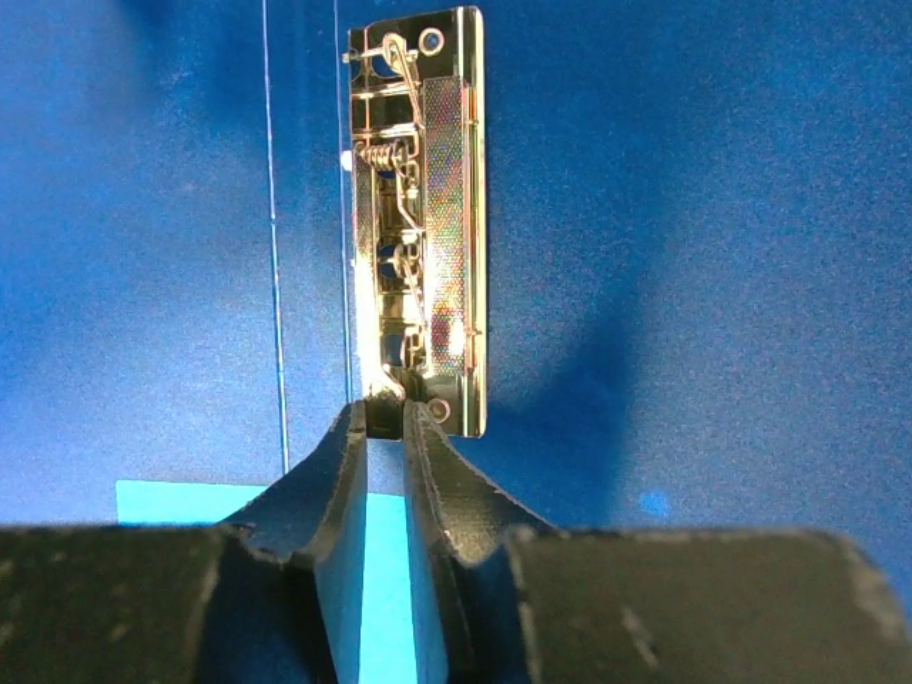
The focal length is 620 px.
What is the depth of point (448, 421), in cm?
15.1
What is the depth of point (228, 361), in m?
0.17
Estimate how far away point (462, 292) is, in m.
0.15
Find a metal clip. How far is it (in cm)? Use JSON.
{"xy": [413, 57], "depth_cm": 14.3}
